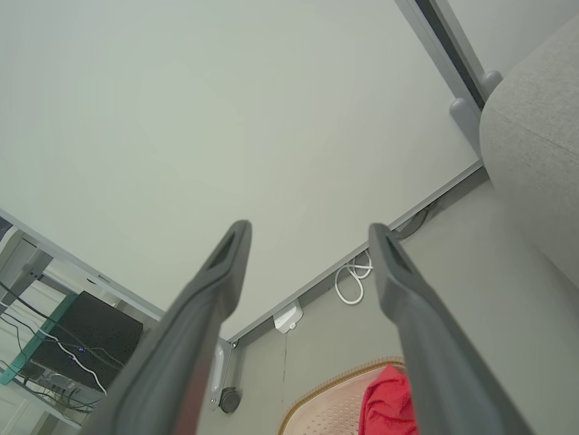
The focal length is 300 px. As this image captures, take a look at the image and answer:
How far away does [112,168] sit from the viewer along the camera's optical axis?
0.691 m

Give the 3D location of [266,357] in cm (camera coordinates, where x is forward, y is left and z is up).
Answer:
(91.5, 7.0, -43.2)

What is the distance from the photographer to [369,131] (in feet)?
2.093

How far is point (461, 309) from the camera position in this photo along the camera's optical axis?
1.831ft

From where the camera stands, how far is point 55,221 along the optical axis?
76.4 cm

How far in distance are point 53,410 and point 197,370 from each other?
2.331 m

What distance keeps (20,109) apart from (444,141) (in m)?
0.914

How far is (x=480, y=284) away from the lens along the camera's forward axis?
0.562 meters

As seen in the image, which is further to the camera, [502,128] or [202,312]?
[502,128]

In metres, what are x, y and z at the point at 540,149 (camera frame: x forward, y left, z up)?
(0.264, -0.245, 0.067)

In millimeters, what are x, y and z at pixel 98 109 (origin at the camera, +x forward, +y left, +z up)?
(625, 394, 223)

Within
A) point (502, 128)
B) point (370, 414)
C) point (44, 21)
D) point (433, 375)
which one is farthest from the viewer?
point (44, 21)

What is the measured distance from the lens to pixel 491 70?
0.576 metres

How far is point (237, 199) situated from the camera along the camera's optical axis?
728 mm

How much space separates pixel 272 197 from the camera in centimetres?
72.3

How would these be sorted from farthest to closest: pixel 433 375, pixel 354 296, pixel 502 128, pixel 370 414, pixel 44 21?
1. pixel 354 296
2. pixel 44 21
3. pixel 370 414
4. pixel 502 128
5. pixel 433 375

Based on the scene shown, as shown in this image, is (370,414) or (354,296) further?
(354,296)

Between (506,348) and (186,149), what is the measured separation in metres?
0.725

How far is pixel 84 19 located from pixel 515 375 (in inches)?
37.59

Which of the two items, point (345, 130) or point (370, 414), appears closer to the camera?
point (370, 414)

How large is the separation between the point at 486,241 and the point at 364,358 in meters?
0.375

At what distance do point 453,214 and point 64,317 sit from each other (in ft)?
6.490

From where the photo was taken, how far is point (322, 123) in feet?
2.072
